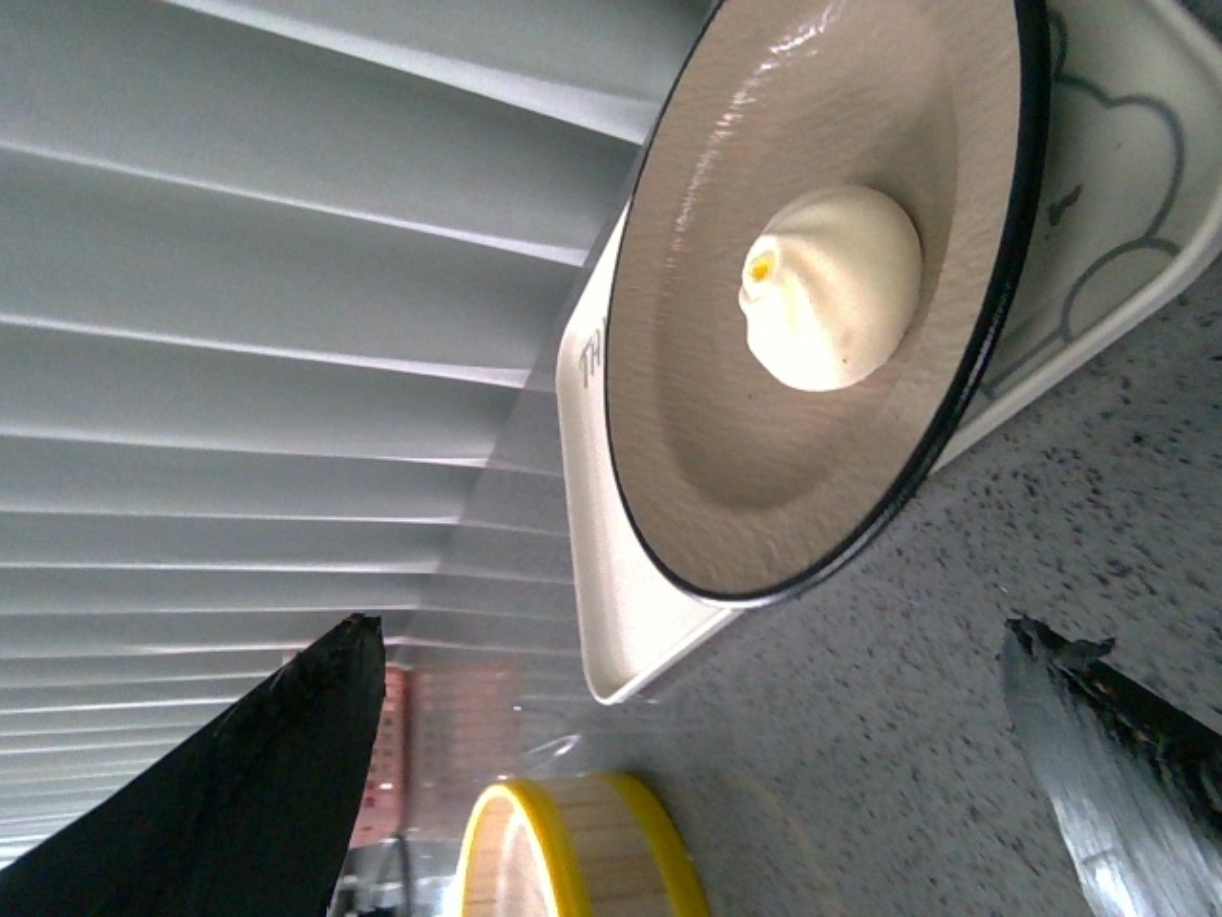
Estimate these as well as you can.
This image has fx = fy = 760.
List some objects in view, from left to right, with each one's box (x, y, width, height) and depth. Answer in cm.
yellow-rimmed round container: [458, 774, 250, 143], 32.9 cm
white tray: [556, 0, 666, 703], 17.3 cm
beige plate with black rim: [607, 0, 441, 606], 25.8 cm
cream-colored dumpling: [739, 187, 183, 205], 20.0 cm

